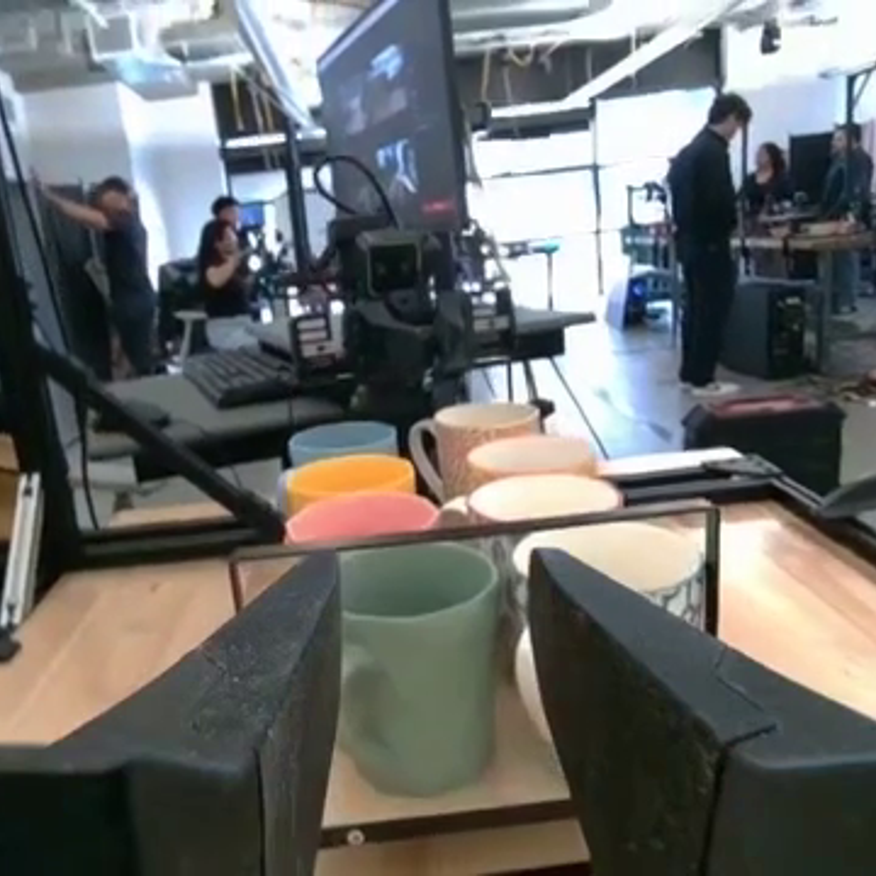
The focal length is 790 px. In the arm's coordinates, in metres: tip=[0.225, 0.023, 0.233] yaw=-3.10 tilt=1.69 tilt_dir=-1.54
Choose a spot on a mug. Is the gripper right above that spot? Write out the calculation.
Mug: at (419, 587)
Spot straight below the gripper: below the image
Gap right in the image ≈ 0.003 m
Gap up in the image ≈ 0.224 m
Image right, in the arm's axes = (cos(yaw), sin(yaw)) = (cos(-3.10), sin(-3.10)) = (-0.999, -0.042)
Image up, in the arm's axes = (-sin(yaw), cos(yaw)) = (0.042, -0.999)
Move = gap right * image right + gap up * image up = 0.003 * (-0.999, -0.042) + 0.224 * (0.042, -0.999) = (0.006, -0.224) m
New position = tip + move = (0.225, 0.023) + (0.006, -0.224) = (0.231, -0.201) m
Length of the move = sqrt(0.006^2 + (-0.224)^2) = 0.224 m
Lined up (within 0.02 m)? 0.224 >= 0.02, so no
